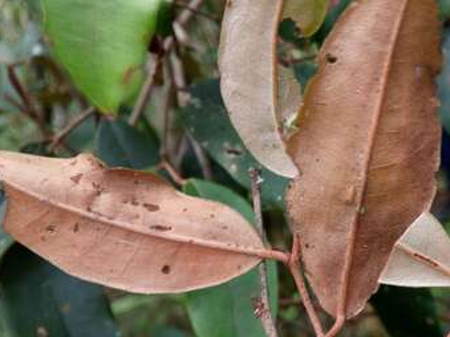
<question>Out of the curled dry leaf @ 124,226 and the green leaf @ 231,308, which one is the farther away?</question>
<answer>The green leaf.</answer>
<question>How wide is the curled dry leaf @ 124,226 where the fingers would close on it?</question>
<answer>Approximately 3.4cm.</answer>
